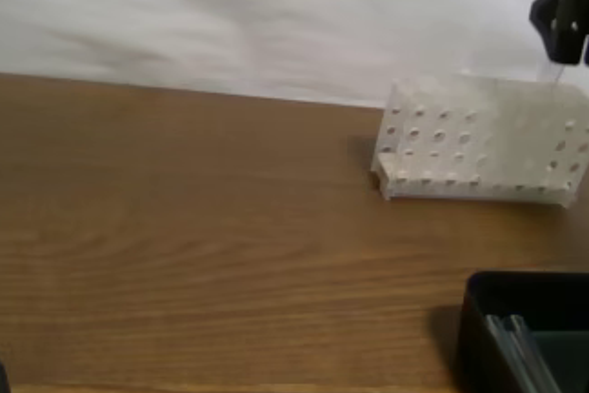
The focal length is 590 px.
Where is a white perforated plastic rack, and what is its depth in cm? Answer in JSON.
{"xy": [488, 139], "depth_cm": 48.6}
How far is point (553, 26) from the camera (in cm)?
40.1
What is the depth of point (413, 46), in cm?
63.9
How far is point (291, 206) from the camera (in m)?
0.47
